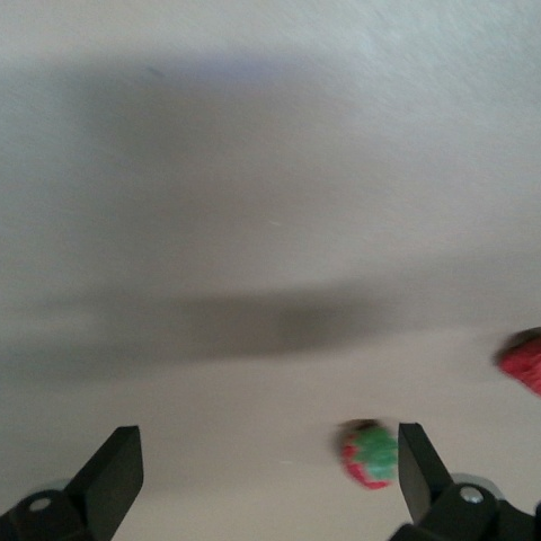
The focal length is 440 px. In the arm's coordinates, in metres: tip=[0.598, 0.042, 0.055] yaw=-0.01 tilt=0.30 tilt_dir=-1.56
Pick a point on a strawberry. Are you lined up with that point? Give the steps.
Strawberry: at (370, 445)
Where the gripper would land: (275, 342)
Gap right in the image ≈ 0.048 m
Gap up in the image ≈ -0.056 m
Image right, in the arm's axes = (cos(yaw), sin(yaw)) = (cos(-0.01), sin(-0.01)) = (1.000, -0.010)
Image up, in the arm's axes = (-sin(yaw), cos(yaw)) = (0.010, 1.000)
Move = gap right × image right + gap up × image up = 0.048 × (1.000, -0.010) + (-0.056) × (0.010, 1.000) = (0.047, -0.056) m
New position = tip + move = (0.598, 0.042) + (0.047, -0.056) = (0.645, -0.014) m
Distance to move = √(0.047² + (-0.056)²) = 0.073 m
Lined up (within 0.02 m)? 0.073 ≥ 0.02, so no
